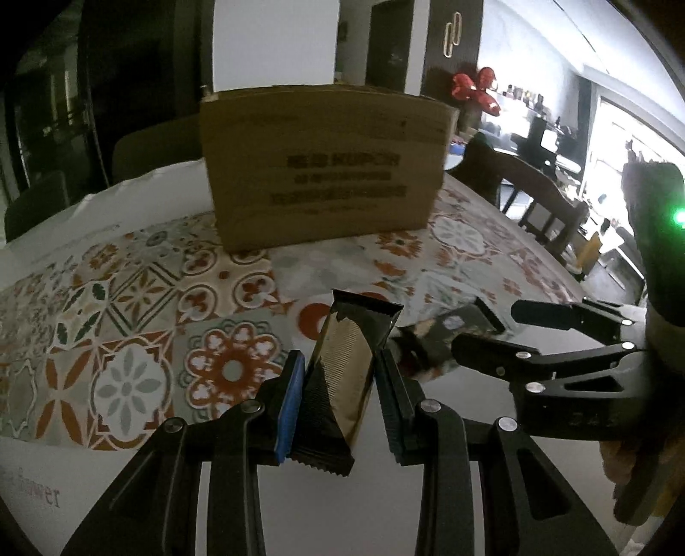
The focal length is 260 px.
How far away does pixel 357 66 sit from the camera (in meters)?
2.57

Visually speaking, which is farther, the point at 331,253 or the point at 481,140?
the point at 481,140

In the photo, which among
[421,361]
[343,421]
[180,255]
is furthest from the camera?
[180,255]

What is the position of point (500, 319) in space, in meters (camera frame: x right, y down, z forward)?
(0.147, 0.026, 0.207)

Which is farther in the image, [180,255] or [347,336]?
[180,255]

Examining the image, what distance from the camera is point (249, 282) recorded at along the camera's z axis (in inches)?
8.68

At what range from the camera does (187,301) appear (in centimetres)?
20.0

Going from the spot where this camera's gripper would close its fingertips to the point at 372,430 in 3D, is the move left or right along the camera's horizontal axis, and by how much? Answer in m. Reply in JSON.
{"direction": "right", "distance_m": 0.020}

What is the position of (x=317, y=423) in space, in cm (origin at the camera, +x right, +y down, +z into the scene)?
(-0.9, 5.3, 9.5)

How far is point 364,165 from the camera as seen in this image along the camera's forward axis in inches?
8.46

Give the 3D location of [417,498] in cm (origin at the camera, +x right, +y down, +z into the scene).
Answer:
(4.4, 11.8, 11.0)

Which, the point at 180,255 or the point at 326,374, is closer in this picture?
the point at 326,374

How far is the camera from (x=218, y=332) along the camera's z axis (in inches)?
7.17

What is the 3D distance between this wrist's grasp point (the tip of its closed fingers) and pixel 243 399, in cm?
7.1

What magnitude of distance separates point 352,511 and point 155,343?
182 mm

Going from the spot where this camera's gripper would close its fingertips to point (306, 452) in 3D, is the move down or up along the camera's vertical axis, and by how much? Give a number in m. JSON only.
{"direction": "down", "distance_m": 0.029}

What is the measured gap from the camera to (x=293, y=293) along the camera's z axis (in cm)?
21.5

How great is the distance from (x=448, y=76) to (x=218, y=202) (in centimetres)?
273.1

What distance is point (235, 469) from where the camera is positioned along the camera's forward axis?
4.9cm

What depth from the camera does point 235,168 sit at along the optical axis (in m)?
0.18

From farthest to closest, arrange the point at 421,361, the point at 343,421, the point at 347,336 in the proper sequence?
the point at 421,361 > the point at 347,336 > the point at 343,421

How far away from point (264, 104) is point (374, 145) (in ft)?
0.33

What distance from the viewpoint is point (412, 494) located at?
112mm

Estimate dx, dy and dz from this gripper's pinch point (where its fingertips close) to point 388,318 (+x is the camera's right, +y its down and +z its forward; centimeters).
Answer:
(2.5, -2.1, 0.1)

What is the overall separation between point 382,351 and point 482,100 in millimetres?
2733

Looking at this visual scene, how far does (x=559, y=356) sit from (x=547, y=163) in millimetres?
3861

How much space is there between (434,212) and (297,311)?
0.802ft
